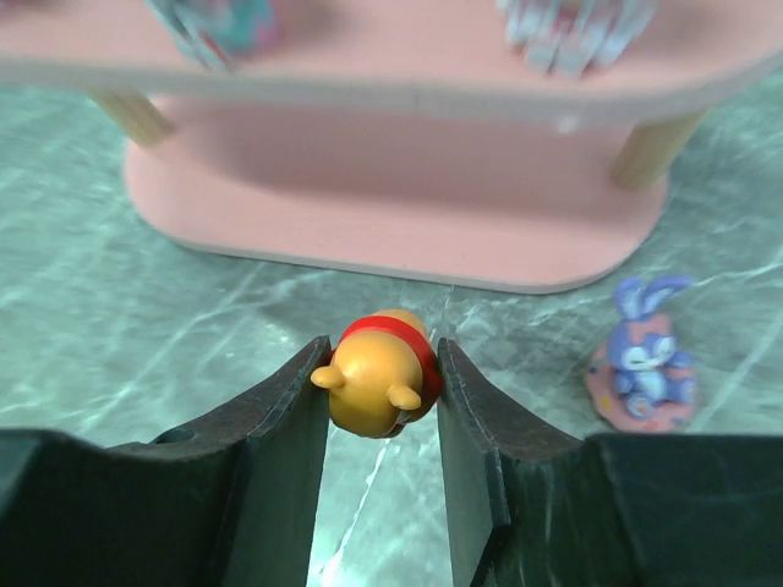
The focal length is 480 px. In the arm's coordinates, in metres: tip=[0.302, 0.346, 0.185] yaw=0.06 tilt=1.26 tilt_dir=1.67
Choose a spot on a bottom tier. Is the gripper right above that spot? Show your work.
Bottom tier: pixel (477, 204)
Going straight down, the gripper lands at: (383, 350)
Offset right in the image ≈ 0.036 m
Offset up in the image ≈ 0.137 m
Image right, in the arm's axes = (cos(yaw), sin(yaw)) = (cos(0.06), sin(0.06)) = (0.998, 0.060)
Image up, in the arm's axes = (-sin(yaw), cos(yaw)) = (-0.060, 0.998)
Move = offset right · image right + offset up · image up = 0.036 · (0.998, 0.060) + 0.137 · (-0.060, 0.998) = (0.028, 0.139) m
New position = tip + move = (0.302, 0.346) + (0.028, 0.139) = (0.330, 0.485) m
Length of the move = √(0.028² + 0.139²) = 0.142 m
Lined up (within 0.02 m)? 0.142 ≥ 0.02, so no
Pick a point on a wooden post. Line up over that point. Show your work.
Wooden post: pixel (653, 146)
Going straight down, the gripper lands at: (383, 350)
Offset right in the image ≈ 0.139 m
Offset up in the image ≈ 0.147 m
Image right, in the arm's axes = (cos(yaw), sin(yaw)) = (cos(0.06), sin(0.06)) = (0.998, 0.060)
Image up, in the arm's axes = (-sin(yaw), cos(yaw)) = (-0.060, 0.998)
Move = offset right · image right + offset up · image up = 0.139 · (0.998, 0.060) + 0.147 · (-0.060, 0.998) = (0.130, 0.155) m
New position = tip + move = (0.302, 0.346) + (0.130, 0.155) = (0.432, 0.501) m
Length of the move = √(0.130² + 0.155²) = 0.202 m
Lined up before the move (within 0.02 m)? 0.202 ≥ 0.02, so no
